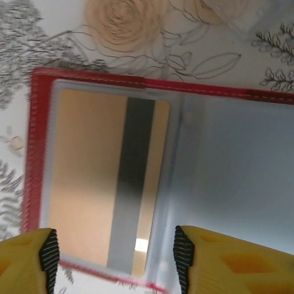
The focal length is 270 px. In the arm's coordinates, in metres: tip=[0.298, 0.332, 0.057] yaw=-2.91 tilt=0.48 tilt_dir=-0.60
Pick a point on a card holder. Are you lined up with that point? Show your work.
Card holder: at (233, 172)
Spot straight below the gripper: (138, 207)
Error right in the image ~ 0.040 m
Error up in the image ~ 0.019 m
Image right, in the arm's axes = (cos(yaw), sin(yaw)) = (cos(-2.91), sin(-2.91)) = (-0.973, -0.230)
Image up, in the arm's axes = (-sin(yaw), cos(yaw)) = (0.230, -0.973)
Move = error right * image right + error up * image up = 0.040 * (-0.973, -0.230) + 0.019 * (0.230, -0.973) = (-0.035, -0.028) m
New position = tip + move = (0.298, 0.332) + (-0.035, -0.028) = (0.263, 0.304) m
Distance to move = sqrt((-0.035)**2 + (-0.028)**2) = 0.045 m
Lined up (within 0.02 m)? 0.045 >= 0.02, so no
